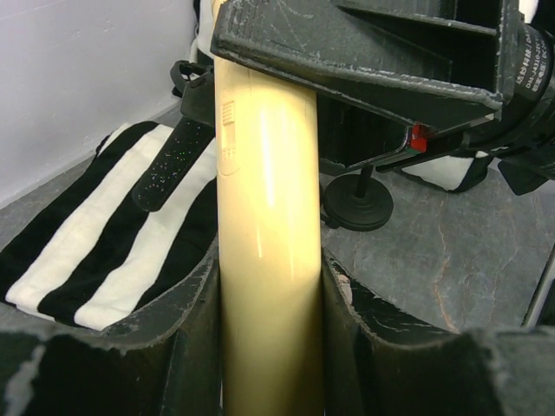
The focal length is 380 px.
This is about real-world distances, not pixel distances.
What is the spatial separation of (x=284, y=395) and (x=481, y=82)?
0.352ft

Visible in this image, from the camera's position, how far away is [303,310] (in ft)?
0.36

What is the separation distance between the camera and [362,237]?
0.57 meters

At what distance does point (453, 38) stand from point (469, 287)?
490 millimetres

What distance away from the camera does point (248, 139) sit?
10.9cm

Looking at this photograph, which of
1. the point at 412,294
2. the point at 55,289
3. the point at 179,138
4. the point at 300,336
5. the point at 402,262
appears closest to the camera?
the point at 300,336

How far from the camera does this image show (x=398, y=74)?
103 millimetres

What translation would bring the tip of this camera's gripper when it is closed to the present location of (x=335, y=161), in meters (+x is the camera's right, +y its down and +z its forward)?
(0.029, -0.040, 0.024)

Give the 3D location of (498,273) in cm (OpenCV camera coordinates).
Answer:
(31.8, 9.4, 53.6)

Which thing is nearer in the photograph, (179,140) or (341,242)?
(179,140)

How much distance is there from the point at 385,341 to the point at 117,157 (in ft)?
2.05

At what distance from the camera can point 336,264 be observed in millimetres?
121

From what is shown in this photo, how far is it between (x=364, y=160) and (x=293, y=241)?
0.07 m

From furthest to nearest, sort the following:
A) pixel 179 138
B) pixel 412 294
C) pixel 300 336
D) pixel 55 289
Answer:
pixel 412 294 > pixel 55 289 > pixel 179 138 > pixel 300 336

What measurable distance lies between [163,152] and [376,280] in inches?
12.97

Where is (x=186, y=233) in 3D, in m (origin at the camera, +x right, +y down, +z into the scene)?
(-0.128, 0.036, 0.527)

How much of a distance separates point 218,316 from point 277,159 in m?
0.05

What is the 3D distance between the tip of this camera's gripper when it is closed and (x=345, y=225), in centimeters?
44.1

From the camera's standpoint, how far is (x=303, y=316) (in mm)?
108

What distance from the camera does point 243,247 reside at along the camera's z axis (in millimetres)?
109

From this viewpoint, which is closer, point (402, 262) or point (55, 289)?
point (55, 289)

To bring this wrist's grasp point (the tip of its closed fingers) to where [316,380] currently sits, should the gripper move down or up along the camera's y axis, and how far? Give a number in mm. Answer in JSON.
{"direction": "down", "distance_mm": 32}

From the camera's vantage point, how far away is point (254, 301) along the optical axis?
4.20 inches

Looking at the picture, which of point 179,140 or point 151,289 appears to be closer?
point 179,140

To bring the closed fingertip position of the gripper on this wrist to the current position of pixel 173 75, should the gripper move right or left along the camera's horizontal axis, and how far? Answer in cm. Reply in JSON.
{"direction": "left", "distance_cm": 9.7}

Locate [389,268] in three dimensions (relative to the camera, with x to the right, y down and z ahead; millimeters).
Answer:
(161, 86, 537)

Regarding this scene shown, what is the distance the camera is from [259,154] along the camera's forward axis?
0.11 m
